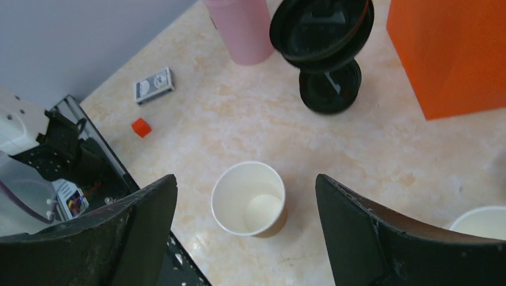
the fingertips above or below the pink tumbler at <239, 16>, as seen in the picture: below
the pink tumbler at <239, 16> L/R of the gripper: left
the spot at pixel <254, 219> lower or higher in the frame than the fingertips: lower
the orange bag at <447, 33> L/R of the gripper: right
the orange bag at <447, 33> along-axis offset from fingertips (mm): 191
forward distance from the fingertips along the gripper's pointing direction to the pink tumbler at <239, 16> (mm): 366
